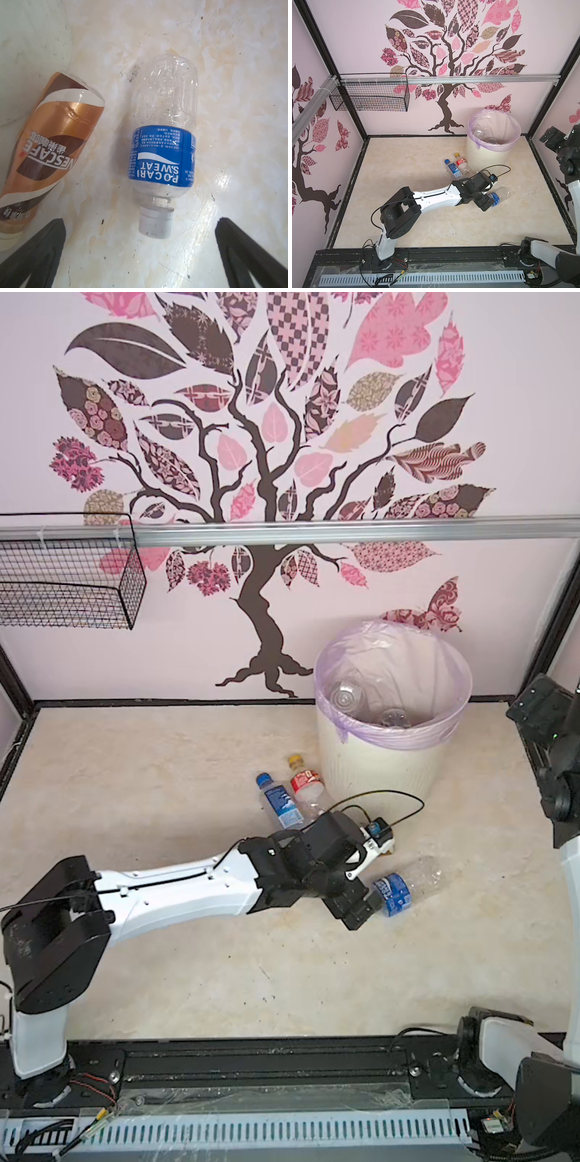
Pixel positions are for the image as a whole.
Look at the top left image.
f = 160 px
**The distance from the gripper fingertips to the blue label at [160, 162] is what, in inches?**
About 2.1 inches.

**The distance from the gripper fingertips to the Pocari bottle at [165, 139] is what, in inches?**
About 2.7 inches.

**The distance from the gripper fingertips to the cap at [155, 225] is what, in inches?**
About 1.9 inches.

